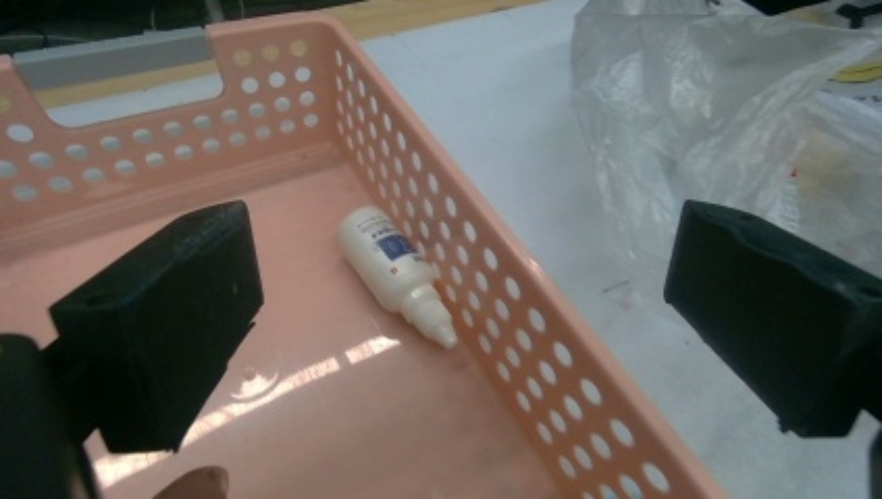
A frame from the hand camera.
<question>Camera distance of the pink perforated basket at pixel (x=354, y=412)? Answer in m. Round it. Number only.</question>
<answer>0.20</answer>
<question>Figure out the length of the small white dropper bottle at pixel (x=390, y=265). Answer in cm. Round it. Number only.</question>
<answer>8</answer>
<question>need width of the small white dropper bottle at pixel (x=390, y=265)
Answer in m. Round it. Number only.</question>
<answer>0.03</answer>
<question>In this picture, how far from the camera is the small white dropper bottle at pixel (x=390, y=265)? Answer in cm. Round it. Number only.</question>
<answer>21</answer>
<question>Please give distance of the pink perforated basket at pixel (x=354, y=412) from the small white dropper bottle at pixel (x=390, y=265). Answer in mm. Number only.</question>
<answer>68</answer>
